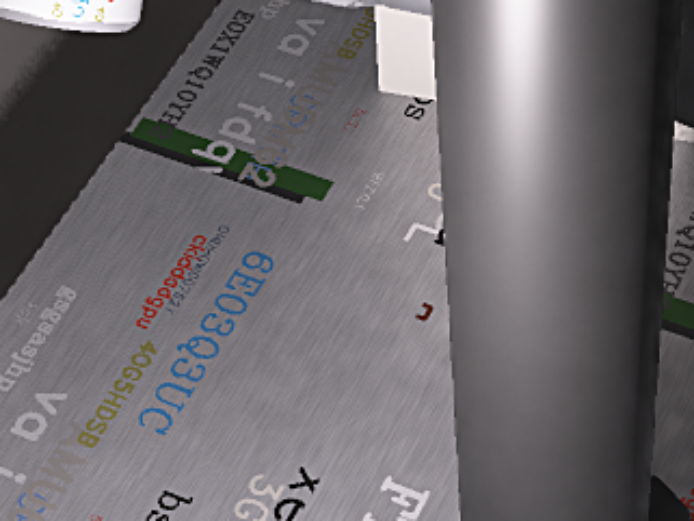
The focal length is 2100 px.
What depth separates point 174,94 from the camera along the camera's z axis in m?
1.178

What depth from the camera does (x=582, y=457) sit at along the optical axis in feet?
2.275

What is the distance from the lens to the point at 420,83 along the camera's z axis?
1158 mm

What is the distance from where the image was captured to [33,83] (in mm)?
1794

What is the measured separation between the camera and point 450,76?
1.905 ft

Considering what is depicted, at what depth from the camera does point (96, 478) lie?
1018 millimetres
